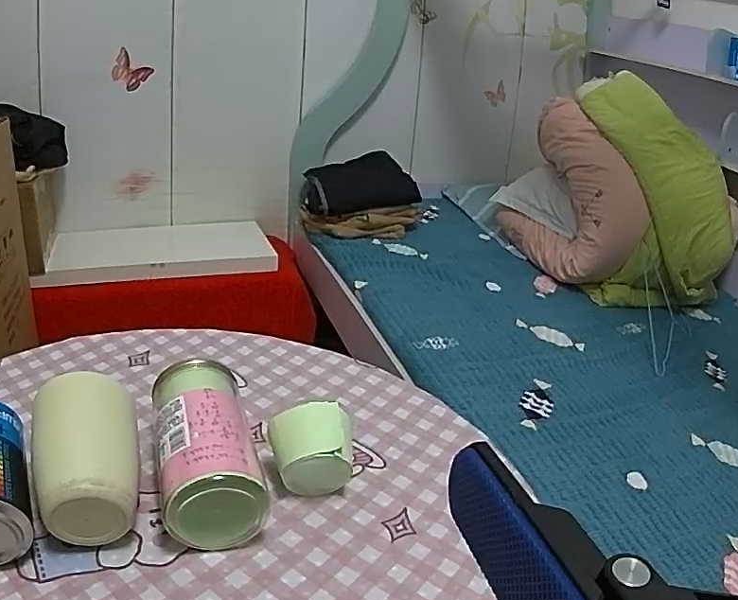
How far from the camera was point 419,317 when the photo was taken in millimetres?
1288

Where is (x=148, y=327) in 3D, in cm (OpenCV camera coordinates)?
(-57.0, 7.5, 143.4)

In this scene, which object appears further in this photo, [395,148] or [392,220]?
[395,148]

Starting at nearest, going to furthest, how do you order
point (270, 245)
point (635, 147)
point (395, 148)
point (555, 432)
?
point (555, 432)
point (635, 147)
point (270, 245)
point (395, 148)

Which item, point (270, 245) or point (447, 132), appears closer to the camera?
point (270, 245)

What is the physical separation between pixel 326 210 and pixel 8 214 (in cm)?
85.5

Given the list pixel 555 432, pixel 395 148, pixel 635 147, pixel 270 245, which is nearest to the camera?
pixel 555 432

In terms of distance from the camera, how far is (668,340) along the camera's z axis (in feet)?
4.290

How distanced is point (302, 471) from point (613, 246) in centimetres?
125.2

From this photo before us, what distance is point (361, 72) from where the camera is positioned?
1.728 metres

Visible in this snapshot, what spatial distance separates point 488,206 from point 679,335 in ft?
2.438

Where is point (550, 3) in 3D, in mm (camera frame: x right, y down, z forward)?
(723, -1046, 1867)

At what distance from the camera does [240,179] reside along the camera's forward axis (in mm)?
1773

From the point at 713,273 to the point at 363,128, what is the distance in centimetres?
117.0

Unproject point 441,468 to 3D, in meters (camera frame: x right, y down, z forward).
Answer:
(0.062, 0.132, 0.450)

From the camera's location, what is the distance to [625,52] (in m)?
1.850

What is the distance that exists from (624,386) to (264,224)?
123.3cm

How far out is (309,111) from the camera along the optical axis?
174.8cm

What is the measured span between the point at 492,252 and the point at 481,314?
40.1cm

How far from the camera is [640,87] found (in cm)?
149.0

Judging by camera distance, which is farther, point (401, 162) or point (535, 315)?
point (401, 162)

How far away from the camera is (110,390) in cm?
36.9

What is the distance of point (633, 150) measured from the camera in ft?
4.664
